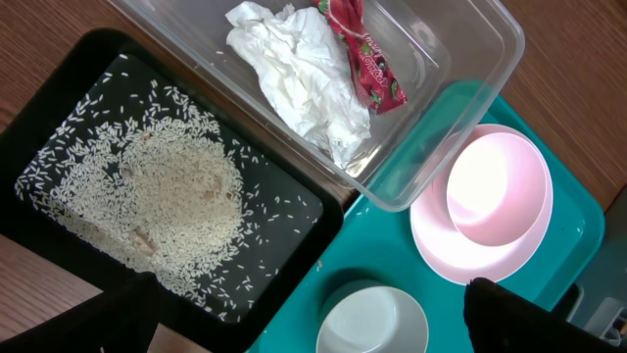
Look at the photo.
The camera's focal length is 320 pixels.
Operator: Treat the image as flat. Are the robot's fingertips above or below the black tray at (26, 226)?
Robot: The robot's fingertips appear below the black tray at (26, 226) in the image.
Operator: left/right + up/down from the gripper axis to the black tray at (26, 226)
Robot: Aligning the claw with the black tray at (26, 226) in the gripper's frame takes 26.0 cm to the left and 9.3 cm down.
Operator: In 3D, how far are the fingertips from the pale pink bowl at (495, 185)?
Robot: It's 35.8 cm.
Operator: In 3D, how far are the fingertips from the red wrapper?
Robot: It's 23.2 cm.
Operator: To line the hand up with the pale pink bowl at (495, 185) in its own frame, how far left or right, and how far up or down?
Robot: Move the gripper 21.6 cm to the right and 10.4 cm down.
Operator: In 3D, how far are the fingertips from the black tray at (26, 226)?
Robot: It's 32.2 cm.
